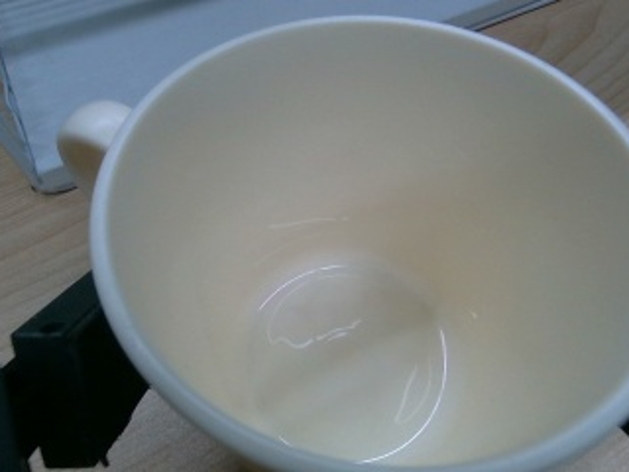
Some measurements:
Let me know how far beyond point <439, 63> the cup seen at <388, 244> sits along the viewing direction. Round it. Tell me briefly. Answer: Around 4 cm deeper.
